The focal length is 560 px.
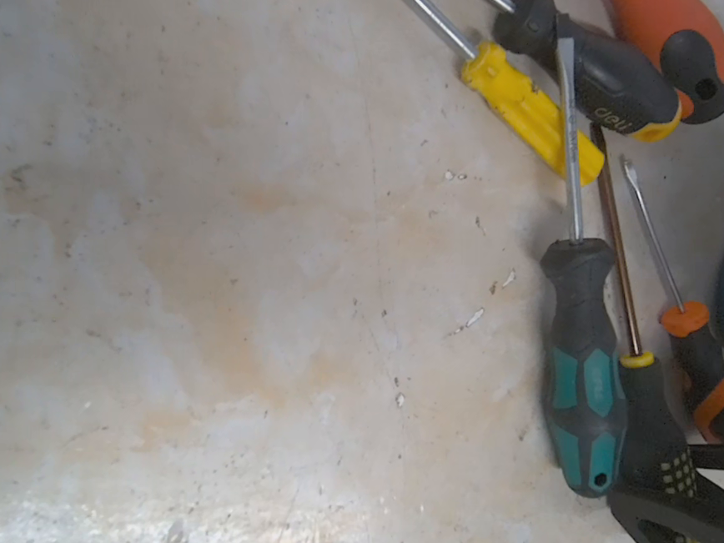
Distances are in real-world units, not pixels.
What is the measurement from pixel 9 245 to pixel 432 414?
149mm

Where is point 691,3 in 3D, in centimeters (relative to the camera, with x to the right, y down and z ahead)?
(12.6, -9.7, 22.5)

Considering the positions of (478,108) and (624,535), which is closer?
(478,108)

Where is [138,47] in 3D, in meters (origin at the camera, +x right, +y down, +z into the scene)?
(-0.062, -0.057, 0.154)

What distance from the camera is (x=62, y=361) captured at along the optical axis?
0.150 m

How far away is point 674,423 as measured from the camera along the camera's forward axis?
24.6cm

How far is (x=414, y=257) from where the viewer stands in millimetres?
204

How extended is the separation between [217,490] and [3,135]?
11.3cm

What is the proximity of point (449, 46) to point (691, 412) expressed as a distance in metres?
0.207

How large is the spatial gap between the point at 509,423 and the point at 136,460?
0.476ft

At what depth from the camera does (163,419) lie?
0.538ft

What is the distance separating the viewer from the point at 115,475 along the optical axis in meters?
0.159

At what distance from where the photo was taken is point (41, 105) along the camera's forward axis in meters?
0.143

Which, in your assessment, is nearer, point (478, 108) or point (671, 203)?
point (478, 108)

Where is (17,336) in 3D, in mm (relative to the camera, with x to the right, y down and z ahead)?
(-91, 16, 144)

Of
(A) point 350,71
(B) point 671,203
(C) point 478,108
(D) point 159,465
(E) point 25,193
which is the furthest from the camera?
(B) point 671,203

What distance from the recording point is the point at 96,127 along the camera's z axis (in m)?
0.150

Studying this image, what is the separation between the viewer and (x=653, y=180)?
0.263m

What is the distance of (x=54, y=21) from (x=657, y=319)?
0.876ft

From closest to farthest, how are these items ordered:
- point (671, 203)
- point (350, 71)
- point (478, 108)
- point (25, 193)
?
point (25, 193)
point (350, 71)
point (478, 108)
point (671, 203)

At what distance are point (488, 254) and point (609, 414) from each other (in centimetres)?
7.2

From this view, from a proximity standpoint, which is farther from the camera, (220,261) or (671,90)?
(671,90)

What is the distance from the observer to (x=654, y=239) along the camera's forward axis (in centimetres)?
26.4
